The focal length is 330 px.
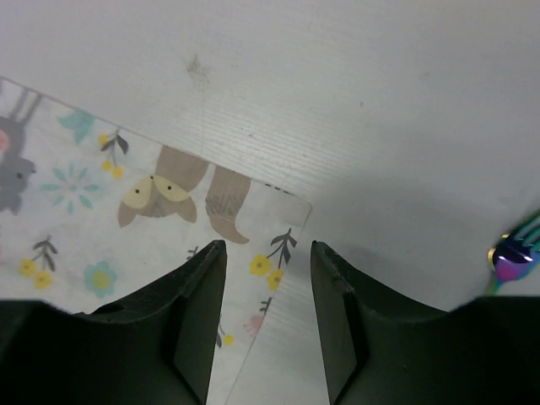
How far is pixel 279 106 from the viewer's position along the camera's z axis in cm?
21.1

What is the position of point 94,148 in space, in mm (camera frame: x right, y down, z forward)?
(-120, -36, 230)

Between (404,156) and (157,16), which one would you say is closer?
(404,156)

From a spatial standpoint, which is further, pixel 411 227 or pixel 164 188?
pixel 164 188

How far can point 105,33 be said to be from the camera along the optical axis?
22.8 centimetres

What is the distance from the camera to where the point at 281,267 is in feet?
0.69

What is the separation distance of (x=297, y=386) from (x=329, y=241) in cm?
9.6

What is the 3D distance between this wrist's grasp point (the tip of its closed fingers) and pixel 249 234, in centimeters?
6.6

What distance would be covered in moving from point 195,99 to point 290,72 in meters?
0.06

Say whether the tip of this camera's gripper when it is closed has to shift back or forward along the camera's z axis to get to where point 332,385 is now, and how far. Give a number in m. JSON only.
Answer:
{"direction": "back", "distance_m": 0.048}

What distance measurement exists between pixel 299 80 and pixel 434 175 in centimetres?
10.0

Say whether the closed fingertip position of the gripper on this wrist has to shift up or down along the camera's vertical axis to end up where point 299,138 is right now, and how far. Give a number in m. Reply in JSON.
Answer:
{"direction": "up", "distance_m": 0.060}

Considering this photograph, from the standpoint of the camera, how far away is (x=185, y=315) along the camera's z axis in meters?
0.08

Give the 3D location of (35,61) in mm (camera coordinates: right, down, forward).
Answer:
(-167, -101, 236)

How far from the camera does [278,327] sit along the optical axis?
0.698 feet

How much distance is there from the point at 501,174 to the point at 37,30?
1.057 ft

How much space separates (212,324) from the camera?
0.12 meters

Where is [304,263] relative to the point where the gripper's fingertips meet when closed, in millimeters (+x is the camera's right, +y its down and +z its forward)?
(23, 19, 61)

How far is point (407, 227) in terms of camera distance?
0.655ft

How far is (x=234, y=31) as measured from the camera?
0.21 meters

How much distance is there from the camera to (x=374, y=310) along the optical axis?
0.232ft

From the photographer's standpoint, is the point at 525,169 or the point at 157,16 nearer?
the point at 525,169

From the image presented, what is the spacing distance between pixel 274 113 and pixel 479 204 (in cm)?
13.4

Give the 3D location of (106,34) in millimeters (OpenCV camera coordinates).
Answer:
(-111, -116, 227)

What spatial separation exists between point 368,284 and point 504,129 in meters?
0.16
